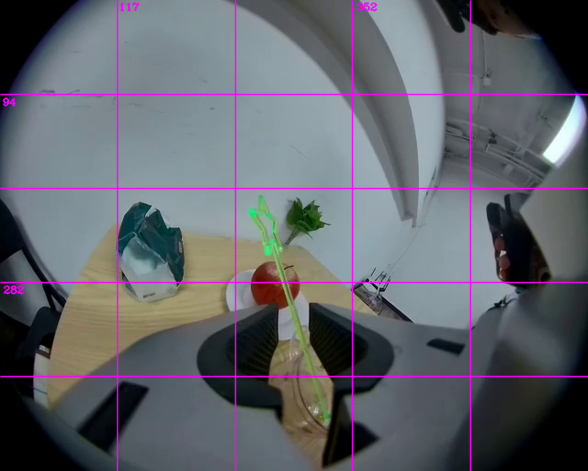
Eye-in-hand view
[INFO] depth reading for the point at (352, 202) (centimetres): 70
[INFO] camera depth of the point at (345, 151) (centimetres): 50
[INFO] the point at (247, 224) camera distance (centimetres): 42
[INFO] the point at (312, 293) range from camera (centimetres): 33
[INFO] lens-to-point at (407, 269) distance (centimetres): 207
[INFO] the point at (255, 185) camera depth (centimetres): 37
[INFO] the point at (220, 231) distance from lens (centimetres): 37
